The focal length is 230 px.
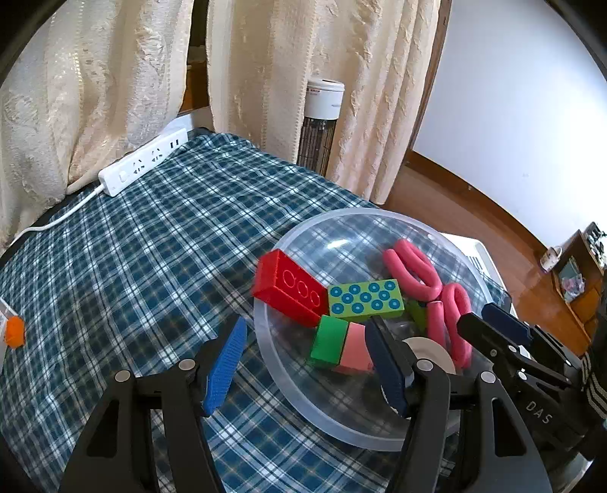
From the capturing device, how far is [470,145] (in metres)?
1.676

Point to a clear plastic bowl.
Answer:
[265,352]

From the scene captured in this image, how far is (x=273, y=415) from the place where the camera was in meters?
0.136

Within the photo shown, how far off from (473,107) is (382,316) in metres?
2.448

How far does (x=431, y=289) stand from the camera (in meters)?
0.180

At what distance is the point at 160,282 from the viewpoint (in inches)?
7.51

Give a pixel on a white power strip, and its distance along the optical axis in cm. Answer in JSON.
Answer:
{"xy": [144, 167], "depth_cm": 30.4}

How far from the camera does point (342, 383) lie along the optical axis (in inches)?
6.16

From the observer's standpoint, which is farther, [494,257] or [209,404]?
[494,257]

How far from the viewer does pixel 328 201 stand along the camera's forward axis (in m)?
0.293

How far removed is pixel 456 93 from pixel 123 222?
255.1 cm

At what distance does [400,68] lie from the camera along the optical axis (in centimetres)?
72.4

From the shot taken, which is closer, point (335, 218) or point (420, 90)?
point (335, 218)

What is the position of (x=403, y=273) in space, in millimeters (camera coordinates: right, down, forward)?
(93, 15, 204)

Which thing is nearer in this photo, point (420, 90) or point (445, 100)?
point (420, 90)

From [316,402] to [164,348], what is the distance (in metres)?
0.126

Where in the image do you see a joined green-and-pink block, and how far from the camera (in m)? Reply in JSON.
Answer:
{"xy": [337, 345], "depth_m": 0.144}

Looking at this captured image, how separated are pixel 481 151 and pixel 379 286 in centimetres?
245.2

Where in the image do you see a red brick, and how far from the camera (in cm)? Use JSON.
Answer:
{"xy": [288, 288], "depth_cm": 15.1}

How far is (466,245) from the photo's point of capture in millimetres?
481

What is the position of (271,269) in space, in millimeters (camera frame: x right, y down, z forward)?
(-21, 8, 148)
